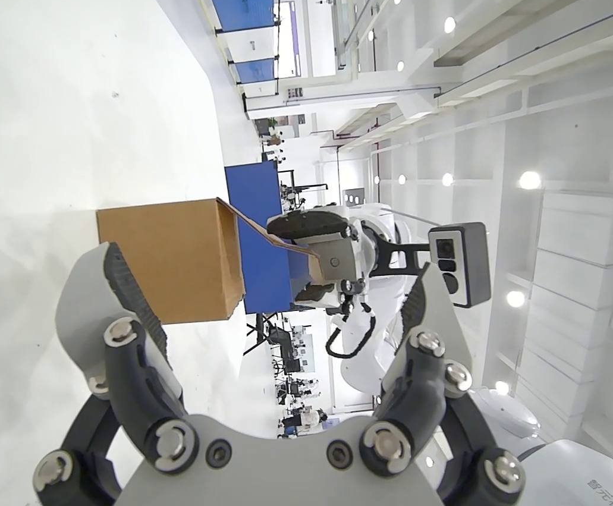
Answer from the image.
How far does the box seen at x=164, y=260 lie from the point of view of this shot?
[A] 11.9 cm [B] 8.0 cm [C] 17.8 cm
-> C
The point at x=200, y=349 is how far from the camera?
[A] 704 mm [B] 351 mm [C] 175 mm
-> B
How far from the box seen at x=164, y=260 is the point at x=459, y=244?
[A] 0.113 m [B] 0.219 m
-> B
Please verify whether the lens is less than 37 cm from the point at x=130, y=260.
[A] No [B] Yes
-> B
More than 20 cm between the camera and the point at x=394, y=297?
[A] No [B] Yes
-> B
